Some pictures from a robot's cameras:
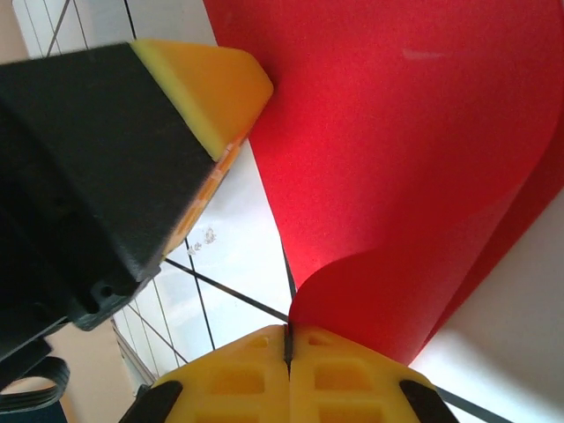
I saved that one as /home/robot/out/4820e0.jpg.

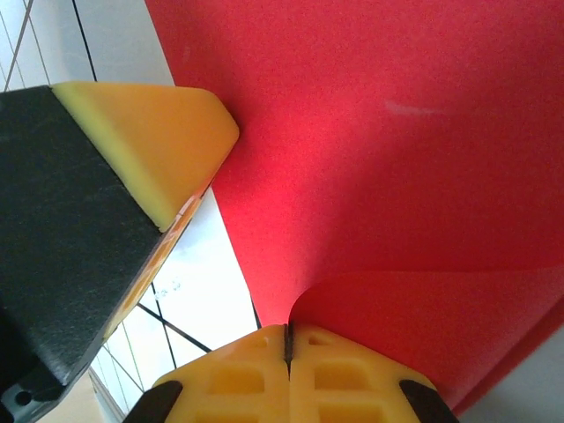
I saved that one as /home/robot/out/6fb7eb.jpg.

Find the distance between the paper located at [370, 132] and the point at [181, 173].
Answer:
I'd say 4.0 cm.
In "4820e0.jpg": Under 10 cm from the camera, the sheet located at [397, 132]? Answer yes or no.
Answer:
Yes
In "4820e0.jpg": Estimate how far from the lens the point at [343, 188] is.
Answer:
I'd estimate 10.4 cm.
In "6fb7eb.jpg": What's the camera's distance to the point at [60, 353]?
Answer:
Its depth is about 6.6 cm.
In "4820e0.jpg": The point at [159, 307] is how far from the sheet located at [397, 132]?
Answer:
It's about 29.7 cm.
